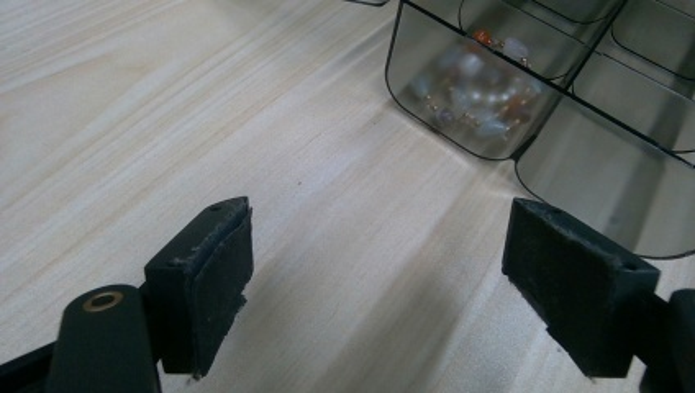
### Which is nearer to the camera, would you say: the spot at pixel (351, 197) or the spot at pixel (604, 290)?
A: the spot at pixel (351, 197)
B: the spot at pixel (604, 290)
B

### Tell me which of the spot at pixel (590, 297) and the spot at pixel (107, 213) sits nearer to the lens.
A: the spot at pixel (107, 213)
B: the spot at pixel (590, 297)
B

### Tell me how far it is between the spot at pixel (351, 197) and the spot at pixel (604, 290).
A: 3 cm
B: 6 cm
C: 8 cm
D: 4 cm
C

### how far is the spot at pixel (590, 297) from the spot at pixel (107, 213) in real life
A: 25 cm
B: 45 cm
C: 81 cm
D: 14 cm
D

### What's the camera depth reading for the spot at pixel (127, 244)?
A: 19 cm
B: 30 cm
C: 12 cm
C

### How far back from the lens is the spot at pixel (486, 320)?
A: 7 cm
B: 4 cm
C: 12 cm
C

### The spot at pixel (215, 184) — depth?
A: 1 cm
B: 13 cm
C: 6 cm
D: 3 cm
B

